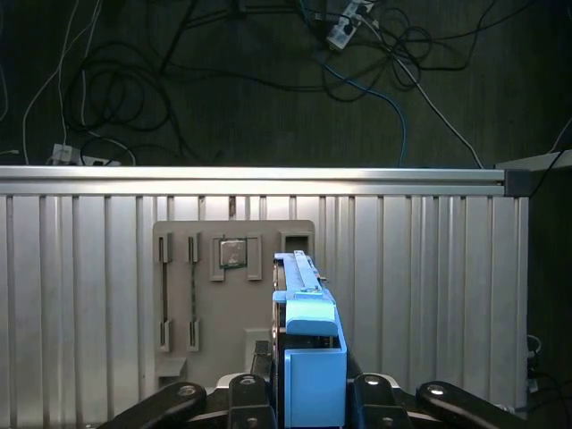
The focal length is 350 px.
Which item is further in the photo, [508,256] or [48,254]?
[508,256]

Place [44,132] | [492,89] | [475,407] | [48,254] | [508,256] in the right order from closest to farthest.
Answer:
[475,407] → [48,254] → [508,256] → [44,132] → [492,89]

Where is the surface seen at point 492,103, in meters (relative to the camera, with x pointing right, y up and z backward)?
(0.789, 0.443, -1.336)

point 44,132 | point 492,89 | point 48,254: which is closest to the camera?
point 48,254

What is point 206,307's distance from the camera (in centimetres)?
45.2

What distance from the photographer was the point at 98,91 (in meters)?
1.23

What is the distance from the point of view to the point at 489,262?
0.49m

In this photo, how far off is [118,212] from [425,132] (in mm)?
1185

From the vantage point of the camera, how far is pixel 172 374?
41.6 centimetres

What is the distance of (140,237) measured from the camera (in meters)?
0.45

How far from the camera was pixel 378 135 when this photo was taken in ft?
4.29

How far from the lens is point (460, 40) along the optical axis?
4.327 feet

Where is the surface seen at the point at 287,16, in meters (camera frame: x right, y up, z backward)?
(0.005, 0.733, -1.268)

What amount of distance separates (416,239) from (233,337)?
10.91 inches

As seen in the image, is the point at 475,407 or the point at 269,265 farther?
the point at 269,265

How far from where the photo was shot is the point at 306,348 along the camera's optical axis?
0.11 m

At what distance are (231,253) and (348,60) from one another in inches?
43.05

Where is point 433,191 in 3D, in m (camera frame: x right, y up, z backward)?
(0.201, 0.038, -0.481)

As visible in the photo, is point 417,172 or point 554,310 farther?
point 554,310

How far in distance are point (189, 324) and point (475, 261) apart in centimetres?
39.2

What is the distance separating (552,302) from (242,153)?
132.7 cm

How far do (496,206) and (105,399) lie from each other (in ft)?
1.92

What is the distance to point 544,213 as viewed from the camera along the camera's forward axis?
135.9cm
